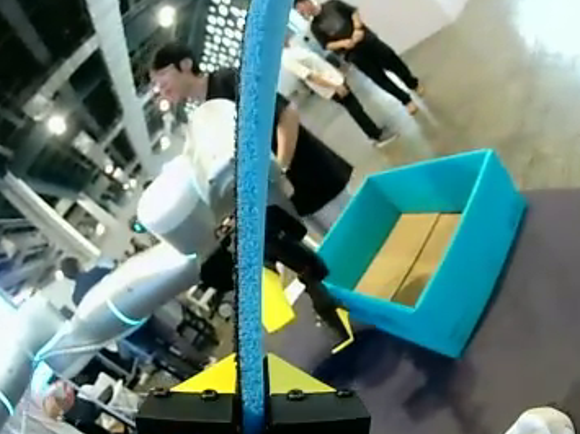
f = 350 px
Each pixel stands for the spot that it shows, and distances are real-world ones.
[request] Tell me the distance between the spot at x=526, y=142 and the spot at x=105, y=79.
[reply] That's roughly 6.99 metres.
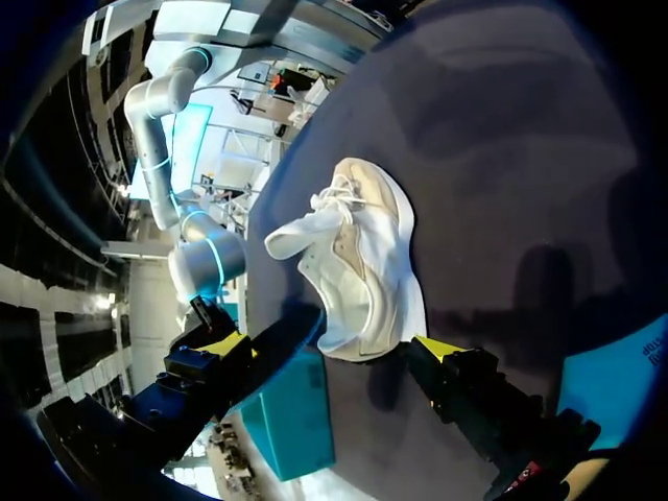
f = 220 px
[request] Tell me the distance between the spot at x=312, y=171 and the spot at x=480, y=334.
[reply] That's roughly 0.49 metres.
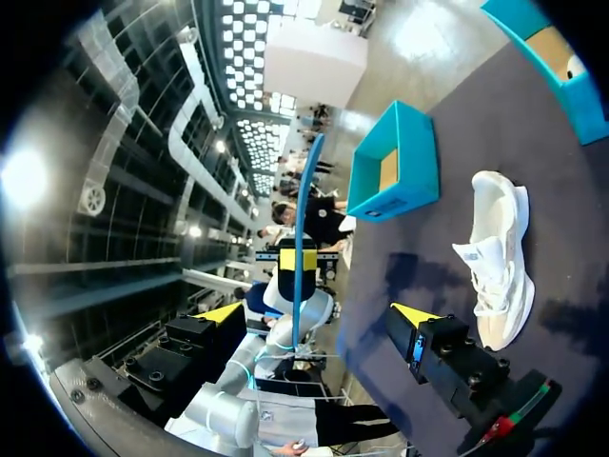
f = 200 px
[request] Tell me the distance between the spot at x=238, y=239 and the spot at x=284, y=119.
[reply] That's roughly 4.95 metres.
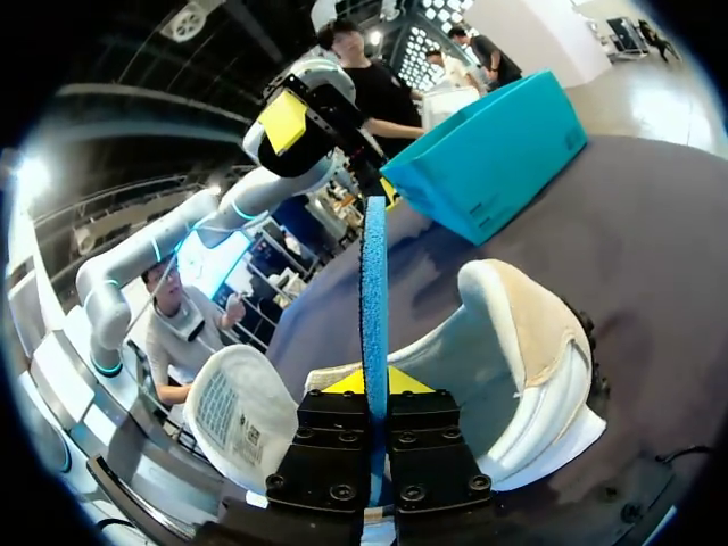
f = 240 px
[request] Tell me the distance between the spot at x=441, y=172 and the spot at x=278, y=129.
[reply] That's roughly 0.19 metres.
